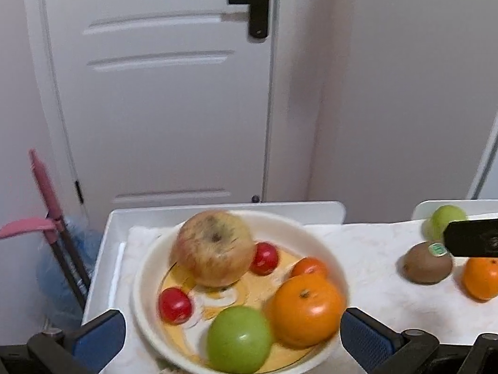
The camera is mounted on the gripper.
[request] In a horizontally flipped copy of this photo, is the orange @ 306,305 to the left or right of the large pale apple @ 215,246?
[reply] left
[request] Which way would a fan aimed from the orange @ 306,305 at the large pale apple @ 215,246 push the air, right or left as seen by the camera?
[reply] left
